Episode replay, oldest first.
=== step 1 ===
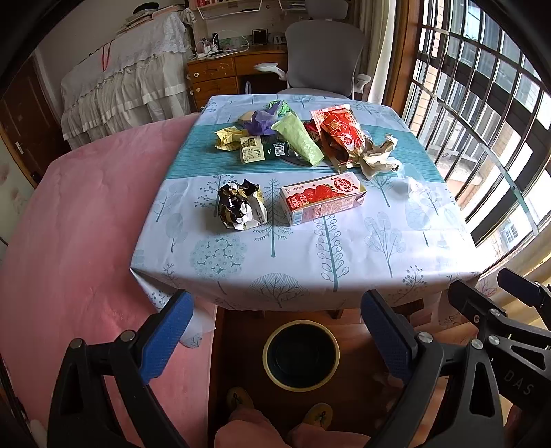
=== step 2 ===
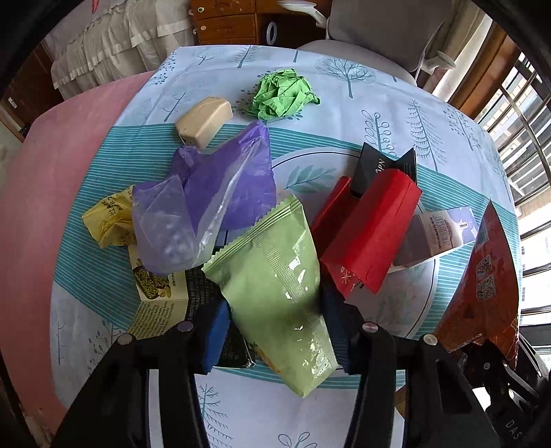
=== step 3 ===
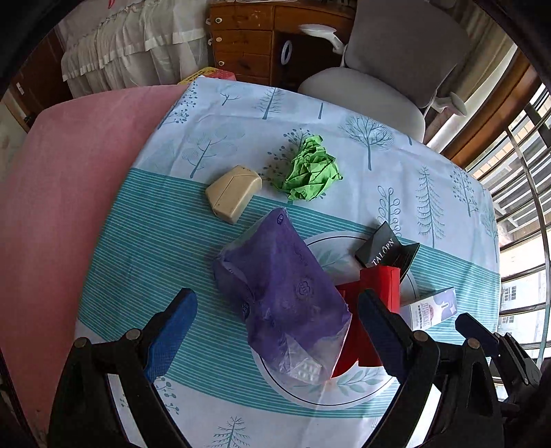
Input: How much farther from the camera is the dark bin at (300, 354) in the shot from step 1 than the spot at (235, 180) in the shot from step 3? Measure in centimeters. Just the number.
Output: 51.9
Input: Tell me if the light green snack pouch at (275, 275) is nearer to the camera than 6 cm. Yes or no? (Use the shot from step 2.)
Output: No
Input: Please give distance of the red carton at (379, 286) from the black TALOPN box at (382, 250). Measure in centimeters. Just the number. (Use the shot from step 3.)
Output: 6.5
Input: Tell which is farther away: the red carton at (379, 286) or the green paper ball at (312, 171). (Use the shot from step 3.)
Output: green paper ball
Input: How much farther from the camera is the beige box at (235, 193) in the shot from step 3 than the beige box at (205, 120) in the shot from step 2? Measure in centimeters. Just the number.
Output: 3.6
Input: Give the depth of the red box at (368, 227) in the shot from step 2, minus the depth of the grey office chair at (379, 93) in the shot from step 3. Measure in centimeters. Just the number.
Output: -50.6
